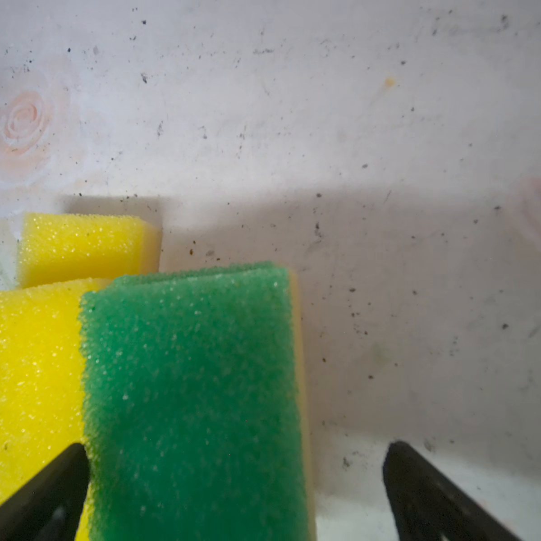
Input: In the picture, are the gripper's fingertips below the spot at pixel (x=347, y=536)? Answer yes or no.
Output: No.
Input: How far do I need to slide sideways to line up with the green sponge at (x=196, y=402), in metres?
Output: I'd say 0.013 metres to the left.
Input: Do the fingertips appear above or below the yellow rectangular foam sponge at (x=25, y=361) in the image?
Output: In the image, the fingertips are below the yellow rectangular foam sponge at (x=25, y=361).
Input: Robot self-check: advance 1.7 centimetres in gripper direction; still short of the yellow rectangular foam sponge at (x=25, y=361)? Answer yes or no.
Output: yes
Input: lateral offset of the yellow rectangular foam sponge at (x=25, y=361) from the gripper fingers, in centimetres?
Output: Approximately 9.1 centimetres to the left.
